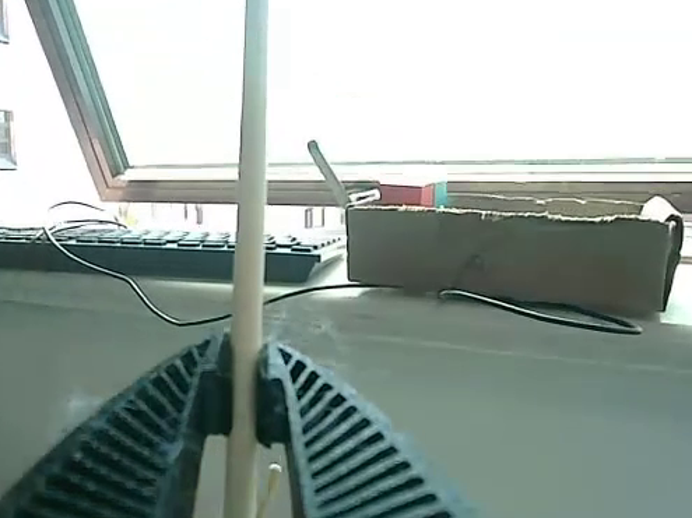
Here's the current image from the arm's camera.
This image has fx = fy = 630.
From the keyboard located at column 88, row 246 to the cardboard box located at column 513, row 254 it is 30.7 cm.
In real life, the cardboard box is about 18.2 cm long.
To fit around the cardboard box, the fingers should spread 5.2 cm.
The camera is separated from the keyboard by 48.4 cm.
